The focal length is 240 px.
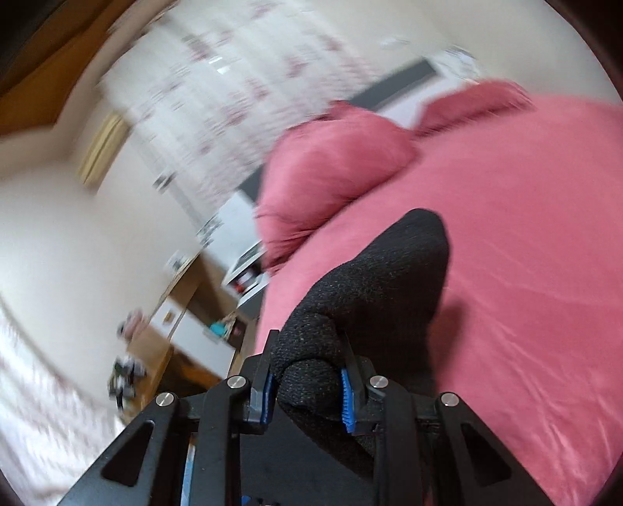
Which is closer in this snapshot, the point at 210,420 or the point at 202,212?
the point at 210,420

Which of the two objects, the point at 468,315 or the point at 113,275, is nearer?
the point at 468,315

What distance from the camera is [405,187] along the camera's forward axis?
0.782 m

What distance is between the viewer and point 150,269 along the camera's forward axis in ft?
5.923

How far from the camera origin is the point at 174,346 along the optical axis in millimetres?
1255

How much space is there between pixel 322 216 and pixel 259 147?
1020 millimetres

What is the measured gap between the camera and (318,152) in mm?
1035

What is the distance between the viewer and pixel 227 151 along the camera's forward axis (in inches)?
63.81

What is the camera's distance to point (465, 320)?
12.23 inches

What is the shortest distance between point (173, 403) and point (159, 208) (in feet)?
6.873

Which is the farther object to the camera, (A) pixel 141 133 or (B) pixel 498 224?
(A) pixel 141 133

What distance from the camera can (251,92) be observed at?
140.3 cm

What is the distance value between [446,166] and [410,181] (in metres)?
0.155

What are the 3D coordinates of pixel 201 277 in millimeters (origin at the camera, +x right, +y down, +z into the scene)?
(-969, 56, 2076)

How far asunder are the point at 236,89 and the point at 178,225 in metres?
1.206

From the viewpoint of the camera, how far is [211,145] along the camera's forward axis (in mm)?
1581

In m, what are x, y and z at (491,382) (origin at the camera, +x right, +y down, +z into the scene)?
(0.242, 0.144, 0.217)

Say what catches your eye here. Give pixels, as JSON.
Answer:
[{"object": "black garment", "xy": [374, 292]}]
